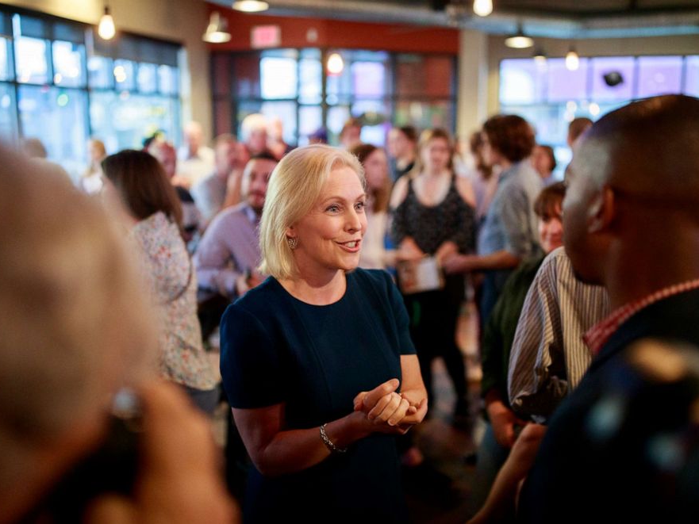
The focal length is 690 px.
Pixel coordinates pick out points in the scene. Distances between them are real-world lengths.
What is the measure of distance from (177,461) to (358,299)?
4.08 feet

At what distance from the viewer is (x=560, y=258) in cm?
164

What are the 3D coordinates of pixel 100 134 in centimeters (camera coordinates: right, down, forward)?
(-365, -187, 1007)

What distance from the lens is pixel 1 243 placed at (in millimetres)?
502

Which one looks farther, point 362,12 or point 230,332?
point 362,12

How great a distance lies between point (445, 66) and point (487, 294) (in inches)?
427

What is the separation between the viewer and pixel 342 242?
1843 millimetres

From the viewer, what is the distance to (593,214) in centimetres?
101

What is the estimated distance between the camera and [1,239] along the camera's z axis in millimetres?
504

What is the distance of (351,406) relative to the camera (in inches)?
67.9

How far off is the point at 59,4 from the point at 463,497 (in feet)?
26.3

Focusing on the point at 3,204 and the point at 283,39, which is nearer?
the point at 3,204

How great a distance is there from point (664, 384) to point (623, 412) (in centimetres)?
6

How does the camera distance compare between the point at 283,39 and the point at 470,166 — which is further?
the point at 283,39

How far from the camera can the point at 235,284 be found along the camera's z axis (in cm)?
333

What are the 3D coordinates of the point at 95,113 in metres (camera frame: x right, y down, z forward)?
(-3.68, -2.15, 9.97)

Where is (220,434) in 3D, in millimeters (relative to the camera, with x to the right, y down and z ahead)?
(-777, 1034, 4136)

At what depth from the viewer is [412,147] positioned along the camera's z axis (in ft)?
19.3

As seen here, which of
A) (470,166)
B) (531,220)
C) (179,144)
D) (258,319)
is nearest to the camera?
(258,319)

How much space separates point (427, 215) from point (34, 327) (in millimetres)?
4014

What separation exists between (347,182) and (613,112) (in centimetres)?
88

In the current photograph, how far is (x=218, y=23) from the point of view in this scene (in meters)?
9.34

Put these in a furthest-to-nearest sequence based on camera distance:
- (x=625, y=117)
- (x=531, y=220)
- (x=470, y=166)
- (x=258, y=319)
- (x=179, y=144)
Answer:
(x=179, y=144), (x=470, y=166), (x=531, y=220), (x=258, y=319), (x=625, y=117)
